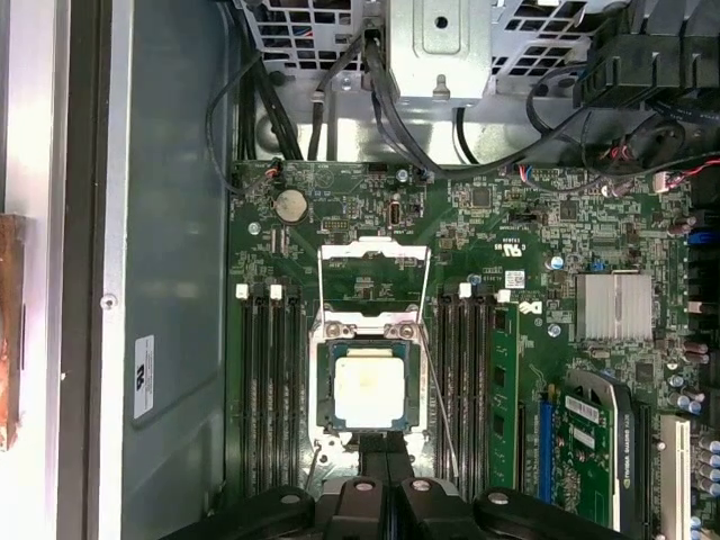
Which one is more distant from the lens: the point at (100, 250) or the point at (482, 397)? point at (482, 397)
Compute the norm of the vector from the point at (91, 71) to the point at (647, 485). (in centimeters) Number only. 36.5
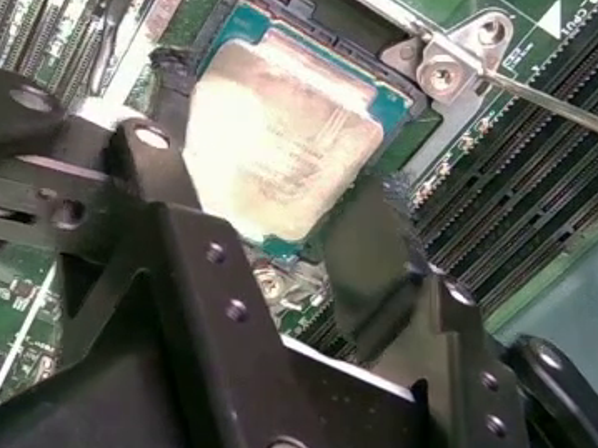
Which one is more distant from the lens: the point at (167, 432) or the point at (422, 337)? point at (422, 337)
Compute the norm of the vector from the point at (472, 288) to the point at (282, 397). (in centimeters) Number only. 12.5
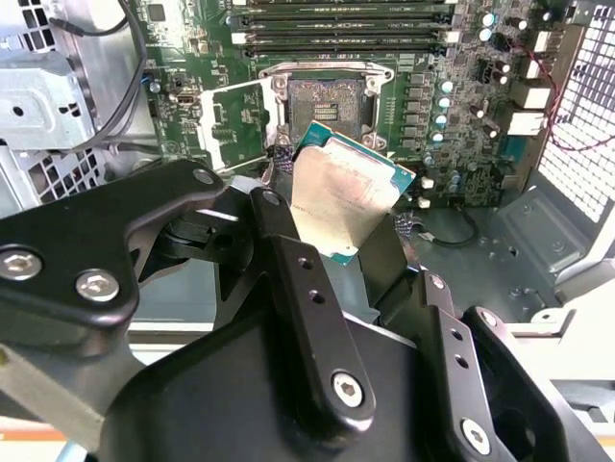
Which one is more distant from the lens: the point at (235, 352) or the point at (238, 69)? point at (238, 69)
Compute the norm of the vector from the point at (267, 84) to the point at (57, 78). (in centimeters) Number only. 13.5
